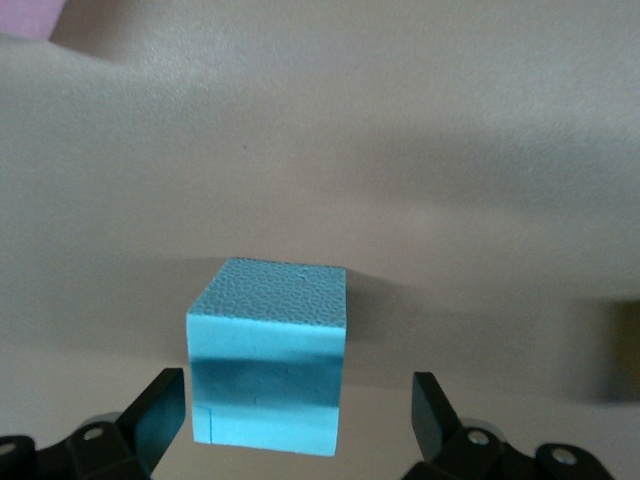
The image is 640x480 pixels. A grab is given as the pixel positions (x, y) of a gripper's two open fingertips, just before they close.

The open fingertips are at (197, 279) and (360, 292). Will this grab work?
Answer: Yes

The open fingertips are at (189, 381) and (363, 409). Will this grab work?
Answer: Yes

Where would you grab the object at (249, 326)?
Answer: [[178, 327], [380, 332]]

